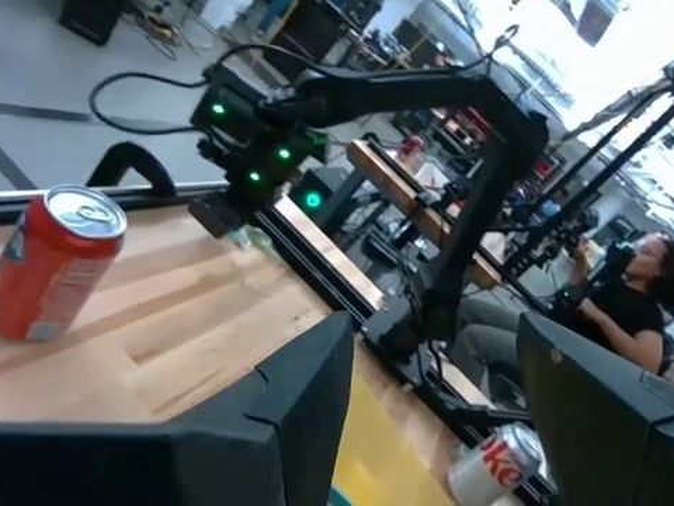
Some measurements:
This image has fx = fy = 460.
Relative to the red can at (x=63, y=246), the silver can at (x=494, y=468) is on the right in the image.
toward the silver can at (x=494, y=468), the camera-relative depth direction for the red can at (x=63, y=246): farther
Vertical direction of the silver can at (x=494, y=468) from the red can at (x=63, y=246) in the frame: down
